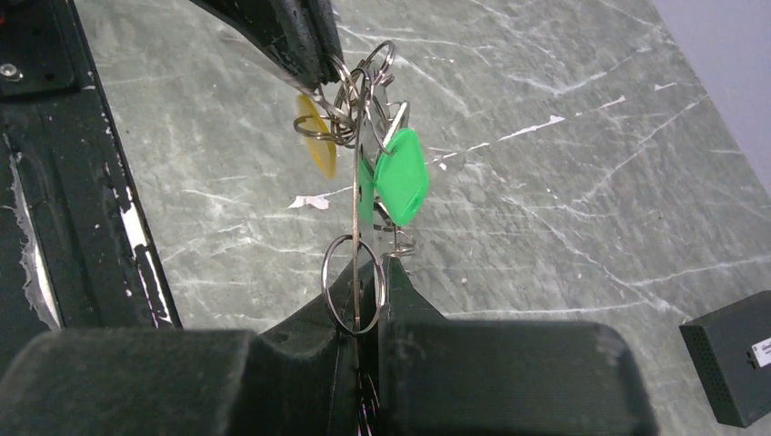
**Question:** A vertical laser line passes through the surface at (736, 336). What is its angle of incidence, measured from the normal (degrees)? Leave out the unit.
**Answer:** 1

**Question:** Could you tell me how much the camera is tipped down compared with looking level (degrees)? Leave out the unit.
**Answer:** 67

